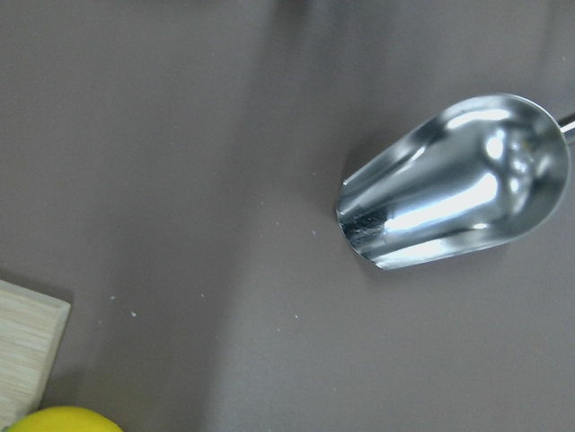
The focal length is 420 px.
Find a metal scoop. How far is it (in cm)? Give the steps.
Pixel: (478, 175)
Edge pixels: (442, 112), (476, 249)
Size in pixels = √((476 − 442)² + (249 − 112)²) = 141 px
Physical size ≈ 9.5 cm
Depth = focal length × physical size ÷ size in pixels = 420 × 9.5 ÷ 141 = 28.3 cm
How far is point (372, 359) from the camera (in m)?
0.309
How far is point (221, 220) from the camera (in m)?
0.304
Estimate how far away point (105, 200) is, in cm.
30.1
